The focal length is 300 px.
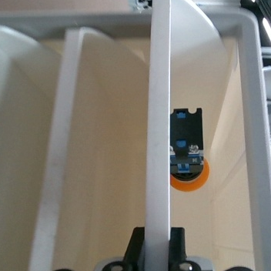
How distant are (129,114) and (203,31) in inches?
4.84

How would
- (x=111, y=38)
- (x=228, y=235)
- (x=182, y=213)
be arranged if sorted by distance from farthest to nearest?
(x=182, y=213)
(x=228, y=235)
(x=111, y=38)

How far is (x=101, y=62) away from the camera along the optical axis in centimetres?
25.2

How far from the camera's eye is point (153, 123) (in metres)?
0.161

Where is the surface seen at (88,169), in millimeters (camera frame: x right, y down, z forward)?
(-35, 26, 231)

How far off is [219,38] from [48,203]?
0.549 ft

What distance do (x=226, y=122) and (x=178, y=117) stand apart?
0.196 ft

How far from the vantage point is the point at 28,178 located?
260mm

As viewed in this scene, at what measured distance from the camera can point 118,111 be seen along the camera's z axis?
0.305m

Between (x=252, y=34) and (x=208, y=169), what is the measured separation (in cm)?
12.4

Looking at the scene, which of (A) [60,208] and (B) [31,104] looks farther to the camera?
(B) [31,104]

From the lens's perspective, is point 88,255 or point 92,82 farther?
point 92,82

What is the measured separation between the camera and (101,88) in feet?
0.878

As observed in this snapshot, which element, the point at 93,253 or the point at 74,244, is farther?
the point at 93,253

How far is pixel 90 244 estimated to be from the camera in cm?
22.5

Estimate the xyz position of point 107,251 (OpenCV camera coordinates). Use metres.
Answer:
(-0.023, 0.097, 0.257)

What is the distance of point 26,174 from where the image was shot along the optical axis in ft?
0.849

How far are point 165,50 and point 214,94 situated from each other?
113 millimetres

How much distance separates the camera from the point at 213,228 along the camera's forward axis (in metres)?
0.344

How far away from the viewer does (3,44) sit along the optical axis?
0.810ft

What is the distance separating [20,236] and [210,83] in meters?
0.199

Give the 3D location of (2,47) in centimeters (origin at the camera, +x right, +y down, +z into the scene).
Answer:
(-10.3, -6.9, 24.8)

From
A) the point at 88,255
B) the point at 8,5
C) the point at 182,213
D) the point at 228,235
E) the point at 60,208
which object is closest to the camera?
the point at 60,208
